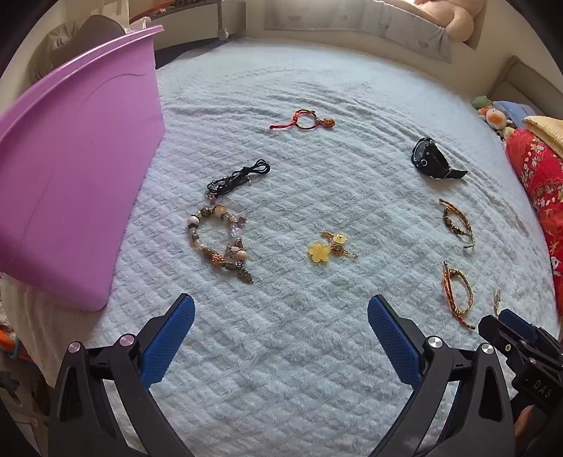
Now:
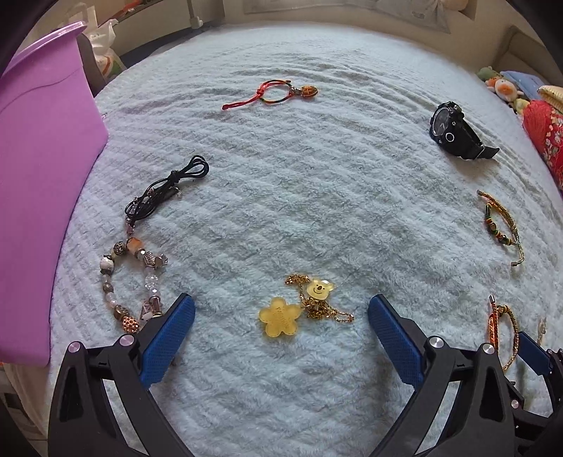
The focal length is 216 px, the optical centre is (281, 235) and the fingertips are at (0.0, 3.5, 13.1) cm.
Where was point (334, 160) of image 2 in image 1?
[346, 173]
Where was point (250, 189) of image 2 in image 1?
[298, 184]
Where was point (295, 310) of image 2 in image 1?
[327, 249]
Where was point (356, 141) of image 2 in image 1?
[360, 162]
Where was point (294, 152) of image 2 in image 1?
[322, 166]
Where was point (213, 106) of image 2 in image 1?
[261, 124]
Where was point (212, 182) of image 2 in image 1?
[272, 178]
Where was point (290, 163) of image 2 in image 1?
[320, 172]
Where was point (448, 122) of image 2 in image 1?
[423, 152]
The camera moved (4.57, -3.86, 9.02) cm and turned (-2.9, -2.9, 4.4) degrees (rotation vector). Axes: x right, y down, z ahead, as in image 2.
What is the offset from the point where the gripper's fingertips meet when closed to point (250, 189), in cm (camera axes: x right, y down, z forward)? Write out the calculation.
Same point in image 1: (298, 184)
Lens distortion: small
With the camera's turn undone = (298, 184) rotated by (2.9, 2.9, -4.4) degrees = (305, 170)
Shift in x = 305 - 250 = 55 px
Pixels from centre = 305 - 281 = 24 px
Depth = (focal length * move right - pixels from centre * move ahead) / shift = (216 * 4.57 - 24 * 9.02) / 55 = (987.12 - 216.48) / 55 = 770.64 / 55 = 14.0 cm
Right of the camera = (x - centre x) * depth / focal length = (250 - 281) * 14.0 / 216 = -2.0 cm
Down from the camera = (y - centre y) * depth / focal length = (189 - 235) * 14.0 / 216 = -3.0 cm
Offset = (right, down, depth) - fingertips = (-2.0, -3.0, 14.0) - (0.0, 3.5, 13.1) = (-2.0, -6.5, 0.9) cm
Between the fingers? no
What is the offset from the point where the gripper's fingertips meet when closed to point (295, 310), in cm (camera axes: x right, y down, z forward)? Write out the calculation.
Same point in image 1: (327, 249)
Lens distortion: small
With the camera's turn undone = (327, 249) rotated by (2.9, 2.9, -4.4) degrees = (339, 234)
Shift in y = 234 - 310 = -76 px
Pixels from centre = 234 - 235 = -1 px
Depth = (focal length * move down - pixels from centre * move ahead) / shift = (216 * (-3.86) - (-1) * 9.02) / (-76) = (-833.76 - (-9.02)) / (-76) = -824.74 / (-76) = 10.9 cm
Right of the camera: about 0.7 cm
Down from the camera: about 4.0 cm
Offset = (right, down, depth) - fingertips = (0.7, 4.0, 10.9) - (0.0, 3.5, 13.1) = (0.7, 0.5, -2.2) cm
Between the fingers? yes
